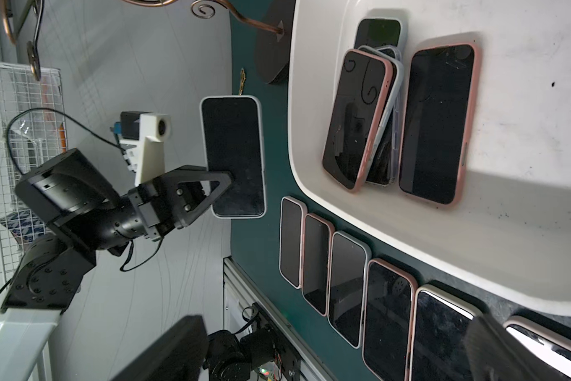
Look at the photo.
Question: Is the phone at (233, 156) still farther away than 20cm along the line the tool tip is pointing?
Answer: yes

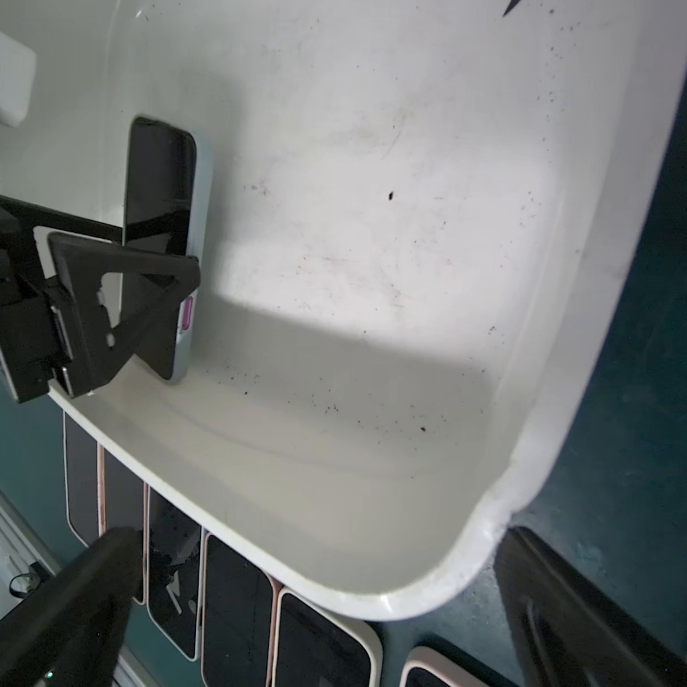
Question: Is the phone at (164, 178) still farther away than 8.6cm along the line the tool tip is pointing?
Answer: yes

